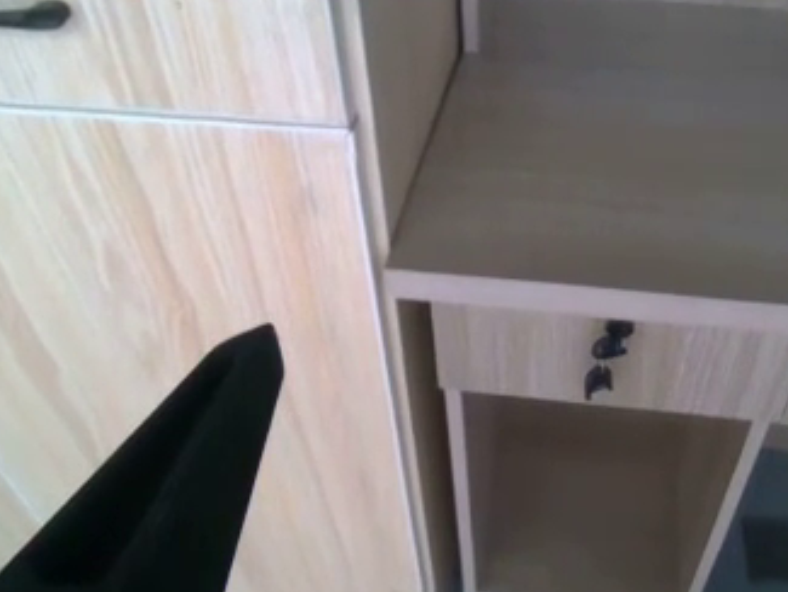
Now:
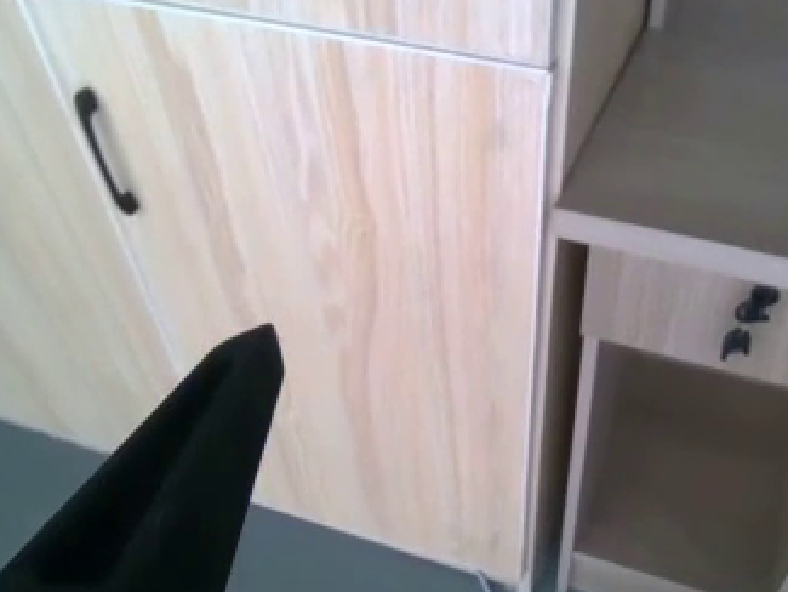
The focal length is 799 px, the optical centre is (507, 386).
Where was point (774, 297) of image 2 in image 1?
[629, 329]
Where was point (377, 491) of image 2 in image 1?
[258, 570]
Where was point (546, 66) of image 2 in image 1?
[346, 125]
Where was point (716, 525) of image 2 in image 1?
[617, 538]
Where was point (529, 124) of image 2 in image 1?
[340, 187]
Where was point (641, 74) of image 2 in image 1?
[462, 104]
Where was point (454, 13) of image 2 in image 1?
[232, 79]
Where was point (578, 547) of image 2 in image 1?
[481, 589]
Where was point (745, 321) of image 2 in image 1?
[603, 357]
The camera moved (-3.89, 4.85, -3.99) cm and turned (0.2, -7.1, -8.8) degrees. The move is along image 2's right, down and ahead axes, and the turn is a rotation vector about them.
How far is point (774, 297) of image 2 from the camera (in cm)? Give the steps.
Match in image 1: (629, 329)
Lens distortion: small
With the camera's turn undone = (629, 329) rotated by (-0.2, 7.1, 8.8) degrees = (740, 358)
Parallax in y = 358 - 297 = 61 px
Pixels from centre = 358 - 386 = -28 px
Depth = (focal length · move down - pixels from centre · move ahead) / parallax = (799 · 4.85 - (-28) · (-3.99)) / 61 = (3875.15 - 111.72) / 61 = 3763.43 / 61 = 61.7 cm
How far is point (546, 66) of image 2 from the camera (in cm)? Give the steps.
Match in image 1: (346, 125)
Lens distortion: small
With the camera's turn undone = (346, 125) rotated by (-0.2, 7.1, 8.8) degrees = (487, 118)
Parallax in x = 487 - 546 = -59 px
Pixels from centre = 487 - 507 = -20 px
Depth = (focal length · move right - pixels from centre · move ahead) / parallax = (799 · (-3.89) - (-20) · (-3.99)) / (-59) = (-3108.11 - 79.8) / (-59) = -3187.91 / (-59) = 54.0 cm
